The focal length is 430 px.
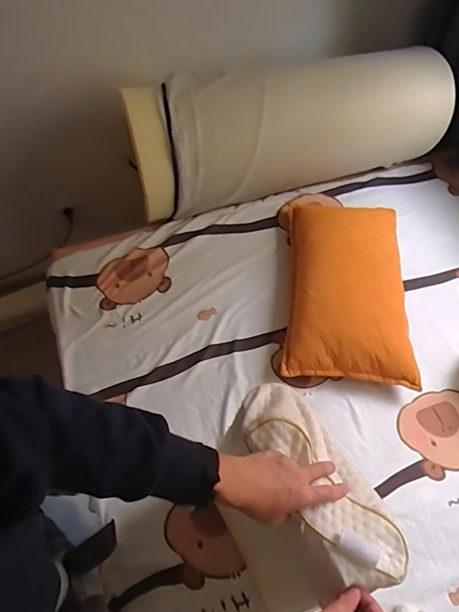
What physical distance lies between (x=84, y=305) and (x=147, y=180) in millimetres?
359

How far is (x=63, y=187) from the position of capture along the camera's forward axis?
4.347 feet

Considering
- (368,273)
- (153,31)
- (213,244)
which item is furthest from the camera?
(213,244)

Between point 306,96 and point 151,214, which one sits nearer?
point 306,96

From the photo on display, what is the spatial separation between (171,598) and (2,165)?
1.195m

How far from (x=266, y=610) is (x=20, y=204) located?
1278 millimetres

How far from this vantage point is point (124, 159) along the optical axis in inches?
50.02

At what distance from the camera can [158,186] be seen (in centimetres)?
110.4

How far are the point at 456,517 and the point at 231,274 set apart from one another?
783 mm

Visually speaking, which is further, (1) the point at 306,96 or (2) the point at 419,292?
(2) the point at 419,292

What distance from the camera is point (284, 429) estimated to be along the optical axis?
586 mm

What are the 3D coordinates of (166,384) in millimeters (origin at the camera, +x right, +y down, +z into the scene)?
(-155, 196, 1063)

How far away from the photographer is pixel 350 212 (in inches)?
48.47

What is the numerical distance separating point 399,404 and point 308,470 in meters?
0.574

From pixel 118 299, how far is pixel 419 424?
0.821 m

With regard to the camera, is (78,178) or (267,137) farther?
(78,178)

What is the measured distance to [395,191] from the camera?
4.402 feet

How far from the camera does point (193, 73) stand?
1.070 meters

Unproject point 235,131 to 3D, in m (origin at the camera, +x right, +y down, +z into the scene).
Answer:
(0.013, -0.410, 1.005)

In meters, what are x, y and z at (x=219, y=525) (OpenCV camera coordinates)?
(-0.022, 0.474, 0.926)

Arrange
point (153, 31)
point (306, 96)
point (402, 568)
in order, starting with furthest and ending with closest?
point (306, 96) > point (153, 31) > point (402, 568)

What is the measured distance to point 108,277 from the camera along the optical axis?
117.8 cm

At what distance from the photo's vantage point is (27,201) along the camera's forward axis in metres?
1.347
